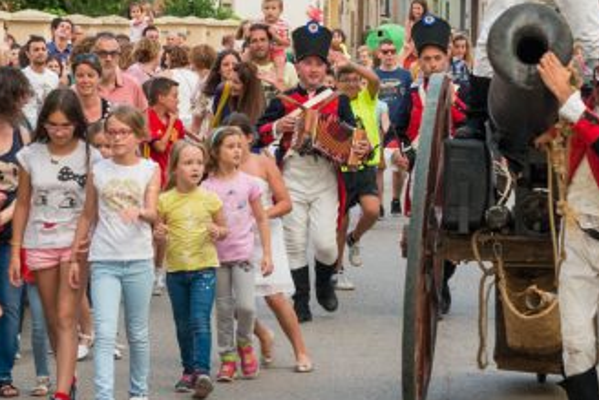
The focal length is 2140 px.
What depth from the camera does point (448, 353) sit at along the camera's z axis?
40.6 ft

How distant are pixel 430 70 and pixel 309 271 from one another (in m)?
3.13

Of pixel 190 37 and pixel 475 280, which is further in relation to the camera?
pixel 190 37

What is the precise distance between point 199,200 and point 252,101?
334cm

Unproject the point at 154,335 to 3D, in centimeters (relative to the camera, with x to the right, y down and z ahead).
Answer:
(-90, 84, 1329)

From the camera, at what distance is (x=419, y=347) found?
9.50 m

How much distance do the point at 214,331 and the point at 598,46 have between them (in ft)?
16.2

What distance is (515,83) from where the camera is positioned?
845 cm

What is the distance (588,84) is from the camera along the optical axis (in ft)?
30.5

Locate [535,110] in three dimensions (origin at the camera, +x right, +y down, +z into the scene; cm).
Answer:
(97, -37, 879)

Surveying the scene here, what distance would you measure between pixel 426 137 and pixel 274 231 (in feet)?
11.6

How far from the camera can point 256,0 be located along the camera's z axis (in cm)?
7003

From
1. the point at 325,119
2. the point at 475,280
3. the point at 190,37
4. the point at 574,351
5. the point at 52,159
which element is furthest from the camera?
the point at 190,37

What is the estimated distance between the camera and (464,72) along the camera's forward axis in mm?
22148

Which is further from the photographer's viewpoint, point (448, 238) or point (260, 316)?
point (260, 316)

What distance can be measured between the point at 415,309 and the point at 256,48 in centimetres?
683

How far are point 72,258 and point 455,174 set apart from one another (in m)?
2.02

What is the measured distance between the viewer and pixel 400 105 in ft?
58.2

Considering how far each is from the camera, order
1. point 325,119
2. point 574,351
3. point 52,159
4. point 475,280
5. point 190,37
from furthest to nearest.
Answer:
point 190,37
point 475,280
point 325,119
point 52,159
point 574,351

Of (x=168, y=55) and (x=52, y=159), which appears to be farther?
(x=168, y=55)

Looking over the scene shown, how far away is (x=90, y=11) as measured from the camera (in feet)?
146

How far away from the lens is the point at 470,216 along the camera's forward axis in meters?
9.44

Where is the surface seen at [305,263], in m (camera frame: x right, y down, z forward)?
(0.04, 0.41, 13.65)
